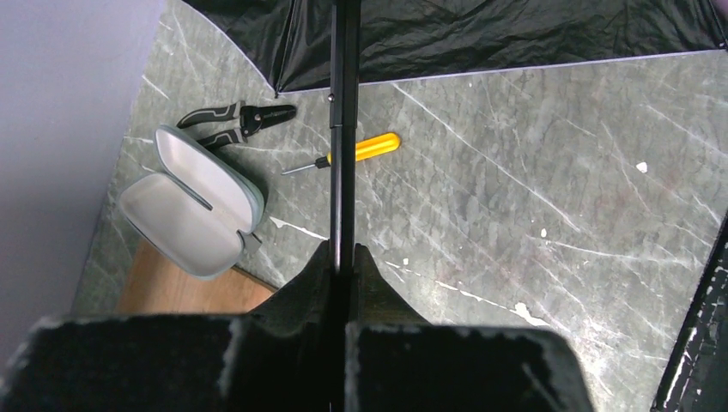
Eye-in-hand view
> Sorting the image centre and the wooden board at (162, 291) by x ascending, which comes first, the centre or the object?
The object
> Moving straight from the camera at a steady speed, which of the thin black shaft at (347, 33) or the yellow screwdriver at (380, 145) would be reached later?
The yellow screwdriver
